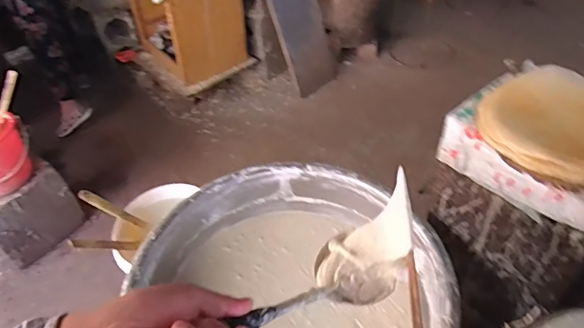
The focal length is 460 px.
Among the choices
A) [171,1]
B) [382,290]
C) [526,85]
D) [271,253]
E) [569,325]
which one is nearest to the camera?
[382,290]

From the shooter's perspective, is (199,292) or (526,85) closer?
(199,292)

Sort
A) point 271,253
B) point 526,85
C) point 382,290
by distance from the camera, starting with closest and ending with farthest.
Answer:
point 382,290
point 271,253
point 526,85

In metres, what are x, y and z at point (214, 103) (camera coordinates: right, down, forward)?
(-0.405, -0.316, 2.406)

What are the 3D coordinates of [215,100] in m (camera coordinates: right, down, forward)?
(-0.401, -0.335, 2.406)

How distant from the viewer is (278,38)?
7.893 feet

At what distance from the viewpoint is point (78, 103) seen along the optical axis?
7.032 feet

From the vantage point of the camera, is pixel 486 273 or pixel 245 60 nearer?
pixel 486 273

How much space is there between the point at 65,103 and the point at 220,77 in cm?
71.4

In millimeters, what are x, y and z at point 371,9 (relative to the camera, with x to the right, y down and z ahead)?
(423, -832, 2464)

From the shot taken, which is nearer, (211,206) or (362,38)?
(211,206)

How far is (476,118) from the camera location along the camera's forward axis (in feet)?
3.898

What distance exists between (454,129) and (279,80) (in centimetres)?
143.2

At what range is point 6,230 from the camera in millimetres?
1591

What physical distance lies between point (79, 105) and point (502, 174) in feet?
6.006

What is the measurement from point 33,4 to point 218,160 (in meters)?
1.013

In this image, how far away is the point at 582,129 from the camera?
3.423 ft

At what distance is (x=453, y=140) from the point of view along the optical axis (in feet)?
3.952

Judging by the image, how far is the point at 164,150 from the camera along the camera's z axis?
2183mm

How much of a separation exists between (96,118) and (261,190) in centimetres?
168.8

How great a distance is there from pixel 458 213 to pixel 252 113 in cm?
120.6

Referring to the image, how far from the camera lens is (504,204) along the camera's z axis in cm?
119.9

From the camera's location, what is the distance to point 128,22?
2401mm
